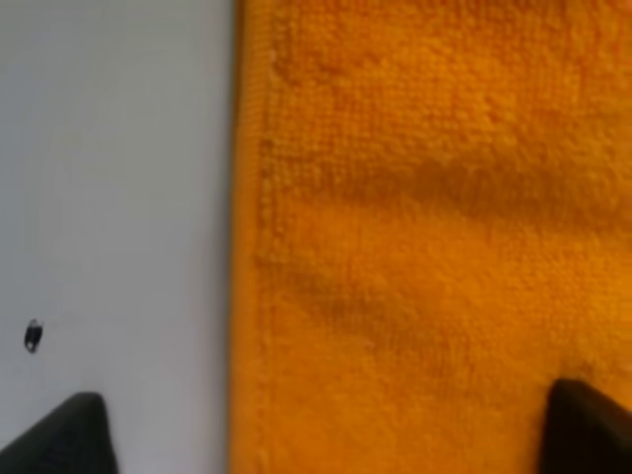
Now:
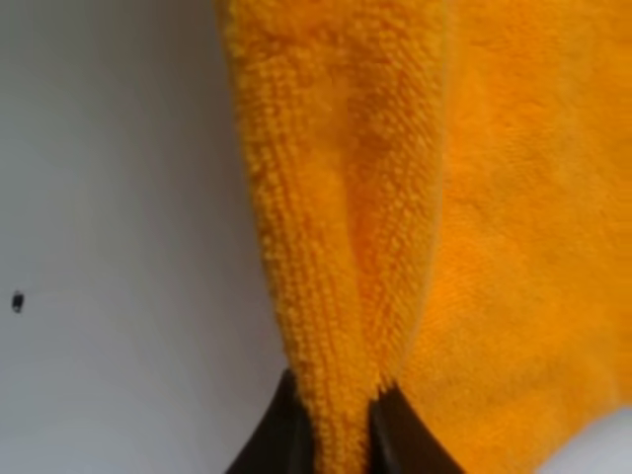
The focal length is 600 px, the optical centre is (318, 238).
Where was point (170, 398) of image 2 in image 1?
out of view
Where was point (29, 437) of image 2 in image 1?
out of view
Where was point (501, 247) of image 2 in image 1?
out of view
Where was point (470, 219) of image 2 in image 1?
out of view
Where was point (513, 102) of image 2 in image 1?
out of view
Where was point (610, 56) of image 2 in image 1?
out of view
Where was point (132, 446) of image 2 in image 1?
out of view
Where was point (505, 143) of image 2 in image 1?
out of view
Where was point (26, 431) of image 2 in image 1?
out of view
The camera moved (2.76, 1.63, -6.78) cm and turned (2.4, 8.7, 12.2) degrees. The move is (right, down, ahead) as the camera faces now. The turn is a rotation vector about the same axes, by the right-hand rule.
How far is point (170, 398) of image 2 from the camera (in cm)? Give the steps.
Same point in image 1: out of view, so can't triangulate
Depth by eye ≈ 18.9 cm
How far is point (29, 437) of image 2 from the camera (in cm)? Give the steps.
Same point in image 1: out of view, so can't triangulate
Depth by eye ≈ 18.4 cm
